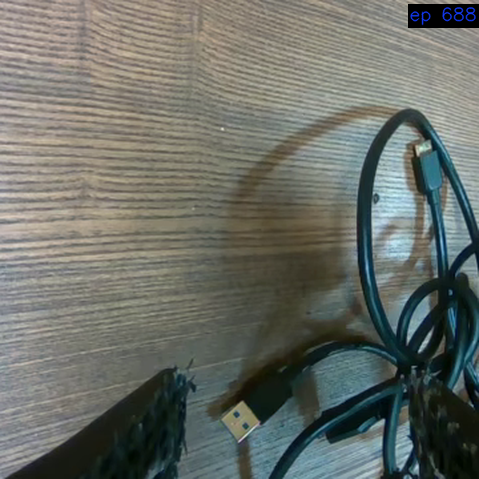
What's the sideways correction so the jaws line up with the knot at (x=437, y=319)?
right by 70 millimeters

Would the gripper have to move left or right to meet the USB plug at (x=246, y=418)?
left

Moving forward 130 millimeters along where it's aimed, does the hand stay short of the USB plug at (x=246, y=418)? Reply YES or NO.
NO

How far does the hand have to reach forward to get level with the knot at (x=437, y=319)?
115 millimeters

